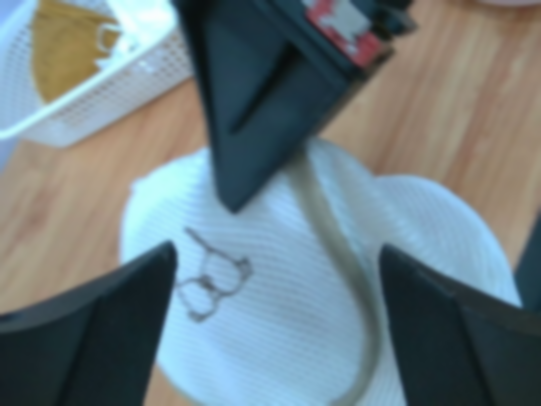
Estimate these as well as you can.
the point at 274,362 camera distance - 18 cm
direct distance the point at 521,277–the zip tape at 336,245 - 19 cm
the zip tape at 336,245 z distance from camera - 15 cm
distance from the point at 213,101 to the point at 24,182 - 56 cm
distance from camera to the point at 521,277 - 25 cm
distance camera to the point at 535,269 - 25 cm
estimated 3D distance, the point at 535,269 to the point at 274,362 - 20 cm
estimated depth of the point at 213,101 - 14 cm
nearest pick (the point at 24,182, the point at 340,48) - the point at 340,48
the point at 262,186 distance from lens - 15 cm
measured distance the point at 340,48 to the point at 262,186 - 7 cm
